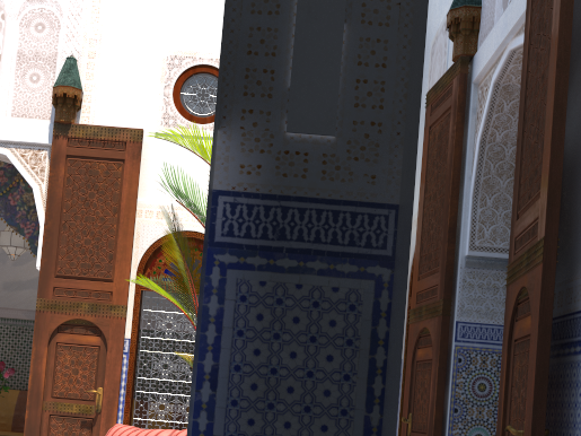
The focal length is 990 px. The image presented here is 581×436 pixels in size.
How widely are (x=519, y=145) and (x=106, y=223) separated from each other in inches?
133

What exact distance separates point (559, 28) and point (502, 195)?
1.63m

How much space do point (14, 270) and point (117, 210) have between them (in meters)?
2.66

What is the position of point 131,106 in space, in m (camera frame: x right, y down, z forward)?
(-1.03, -0.71, 6.46)

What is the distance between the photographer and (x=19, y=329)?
842 cm

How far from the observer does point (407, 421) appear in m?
4.87

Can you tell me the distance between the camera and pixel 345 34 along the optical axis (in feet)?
5.67

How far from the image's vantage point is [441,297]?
457cm

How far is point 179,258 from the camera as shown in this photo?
18.1 feet

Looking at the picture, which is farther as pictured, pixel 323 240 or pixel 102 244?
pixel 102 244

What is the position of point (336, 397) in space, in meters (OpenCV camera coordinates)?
(0.08, 0.29, 1.61)

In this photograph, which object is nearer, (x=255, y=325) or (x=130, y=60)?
(x=255, y=325)

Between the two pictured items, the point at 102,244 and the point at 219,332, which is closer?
the point at 219,332

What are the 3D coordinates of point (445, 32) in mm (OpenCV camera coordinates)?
(841, -1004, 5691)

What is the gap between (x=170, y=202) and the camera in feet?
20.9

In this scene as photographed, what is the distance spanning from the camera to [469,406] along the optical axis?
4.45 m

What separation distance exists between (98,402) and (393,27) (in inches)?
187

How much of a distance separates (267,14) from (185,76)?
4.87m

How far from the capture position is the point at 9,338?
8403 mm

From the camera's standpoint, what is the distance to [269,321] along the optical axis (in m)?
1.63

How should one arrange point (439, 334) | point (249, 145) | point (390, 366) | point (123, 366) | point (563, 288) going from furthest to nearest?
point (123, 366), point (439, 334), point (563, 288), point (249, 145), point (390, 366)

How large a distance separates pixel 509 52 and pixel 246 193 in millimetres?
2785

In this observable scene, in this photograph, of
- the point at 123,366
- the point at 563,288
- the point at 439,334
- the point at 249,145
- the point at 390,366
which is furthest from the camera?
the point at 123,366
